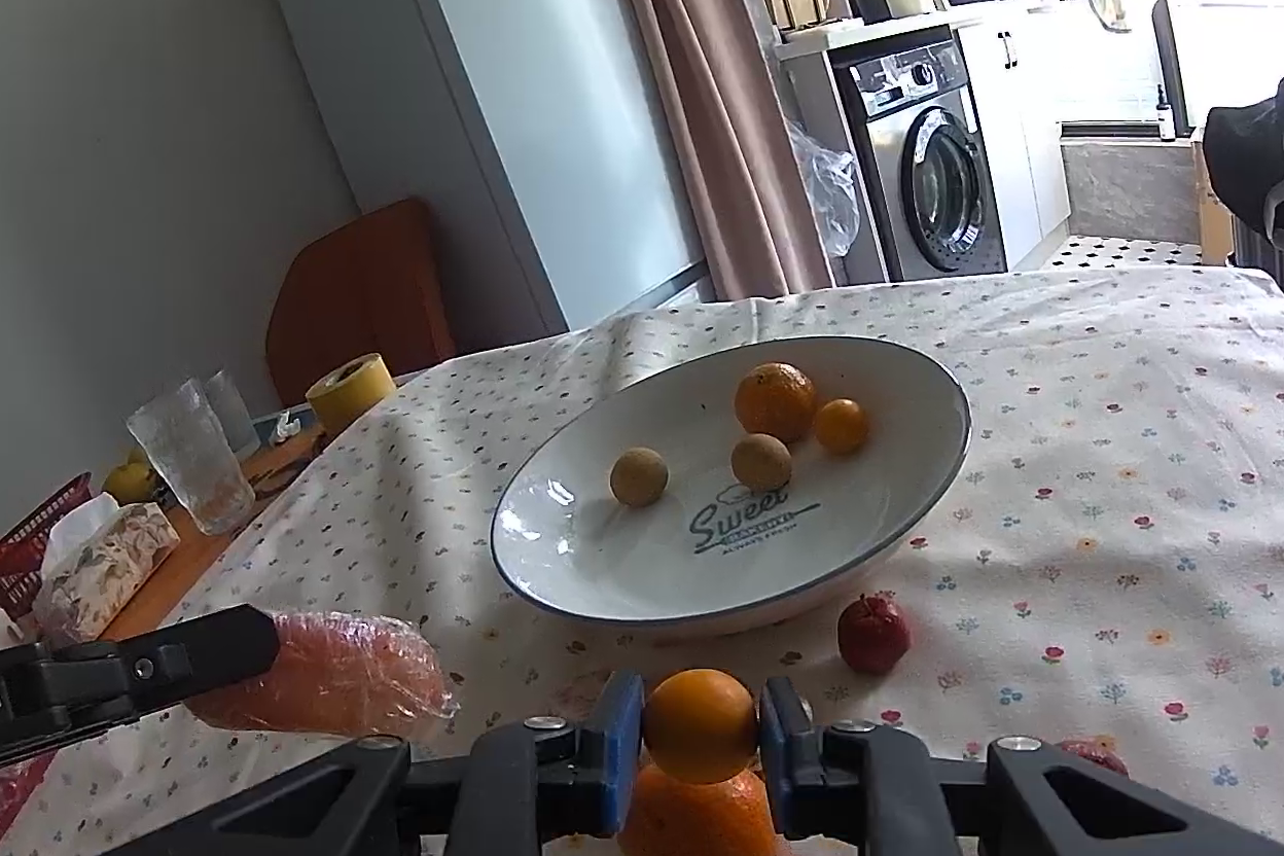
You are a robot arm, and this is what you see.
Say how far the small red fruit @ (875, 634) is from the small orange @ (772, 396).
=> Approx. 15 cm
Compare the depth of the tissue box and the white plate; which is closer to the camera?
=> The white plate
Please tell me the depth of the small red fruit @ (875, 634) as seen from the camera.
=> Approx. 24 cm
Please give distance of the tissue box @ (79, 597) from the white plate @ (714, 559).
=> Approx. 52 cm
